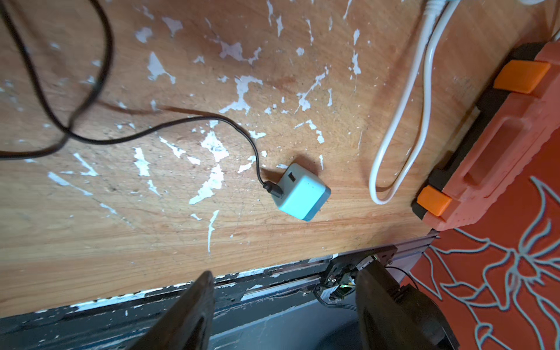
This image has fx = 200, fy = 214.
Query: how much left or right till im lined up with the blue charger at (306, 191)
Result: 2.1 centimetres to the right.
Query: At what distance from the camera does the blue charger at (306, 191) appear?
Result: 18.0 centimetres.
